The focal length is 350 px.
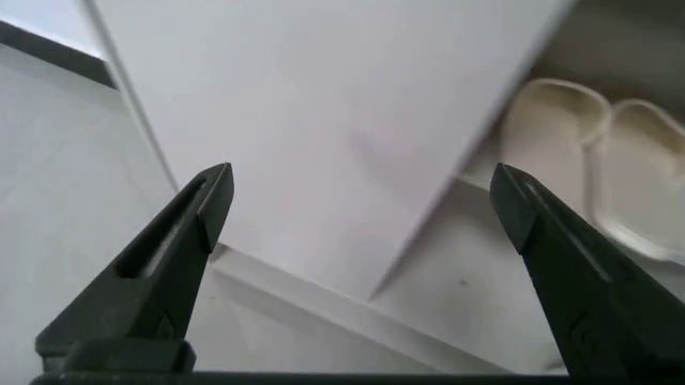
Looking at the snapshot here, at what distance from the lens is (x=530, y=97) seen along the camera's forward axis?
1.080ft

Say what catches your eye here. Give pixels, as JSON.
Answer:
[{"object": "white slippers", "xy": [605, 160]}]
